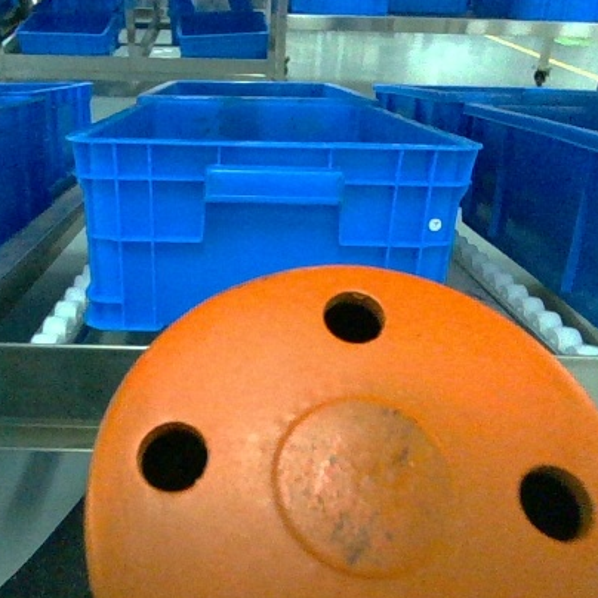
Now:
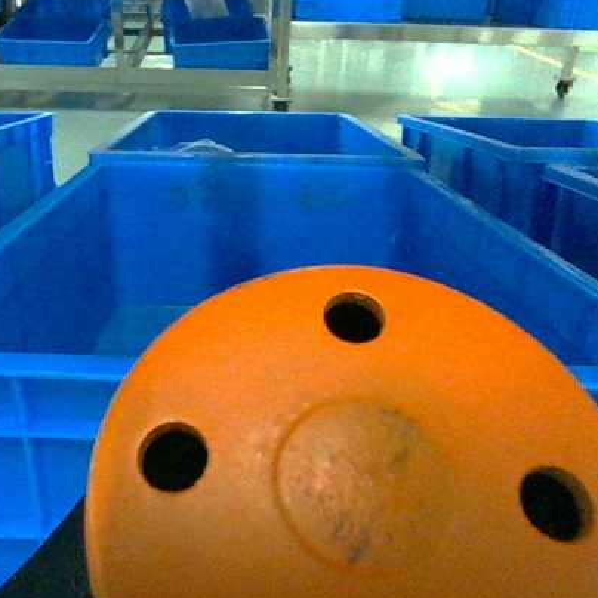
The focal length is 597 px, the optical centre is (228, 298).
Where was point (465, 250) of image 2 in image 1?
[394, 142]
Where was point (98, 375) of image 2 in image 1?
[188, 142]
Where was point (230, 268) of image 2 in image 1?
hidden
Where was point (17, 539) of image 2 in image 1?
[140, 242]
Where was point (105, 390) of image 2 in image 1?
[190, 153]
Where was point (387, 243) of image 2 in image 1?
hidden
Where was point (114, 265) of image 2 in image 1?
hidden
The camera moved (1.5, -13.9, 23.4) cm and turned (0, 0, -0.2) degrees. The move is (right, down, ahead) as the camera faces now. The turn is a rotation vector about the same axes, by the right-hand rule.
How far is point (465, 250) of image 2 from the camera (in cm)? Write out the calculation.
In image 1: (394, 142)
Lens distortion: small
Corrected for the turn = (394, 142) rotated by (0, 0, 0.2) degrees = (395, 143)
Shift in y = 143 - 250 = -107 px
Pixels from centre = 143 - 298 = -155 px
Depth = (focal length * move down - pixels from centre * move ahead) / shift = (597 * (-13.9) - (-155) * 23.4) / (-107) = (-8298.3 - (-3627)) / (-107) = -4671.3 / (-107) = 43.7 cm
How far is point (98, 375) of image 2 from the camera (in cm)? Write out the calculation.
In image 1: (188, 142)
Lens distortion: small
Corrected for the turn = (188, 142) rotated by (0, 0, 0.2) degrees = (189, 142)
Shift in y = 142 - 375 = -233 px
Pixels from centre = 142 - 298 = -156 px
Depth = (focal length * move down - pixels from centre * move ahead) / shift = (597 * (-13.9) - (-156) * 23.4) / (-233) = (-8298.3 - (-3650.4)) / (-233) = -4647.9 / (-233) = 19.9 cm
